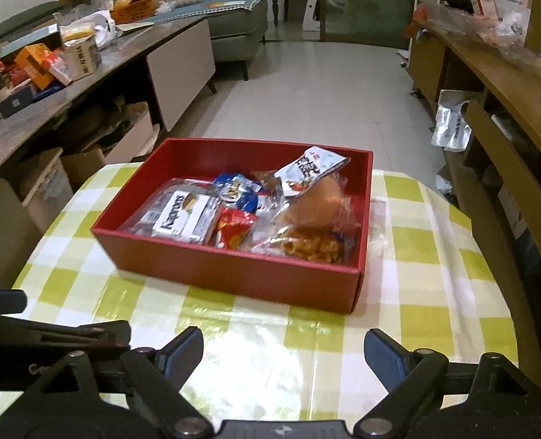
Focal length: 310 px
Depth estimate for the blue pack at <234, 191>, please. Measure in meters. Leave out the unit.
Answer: 0.400
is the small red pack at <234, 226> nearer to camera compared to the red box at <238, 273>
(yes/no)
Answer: No.
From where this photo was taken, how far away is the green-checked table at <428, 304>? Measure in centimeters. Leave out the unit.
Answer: 28.2
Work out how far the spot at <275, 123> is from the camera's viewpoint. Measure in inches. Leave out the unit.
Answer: 44.6
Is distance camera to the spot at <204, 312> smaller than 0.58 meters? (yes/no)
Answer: Yes.
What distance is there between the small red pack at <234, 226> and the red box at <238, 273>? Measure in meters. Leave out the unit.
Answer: 0.072
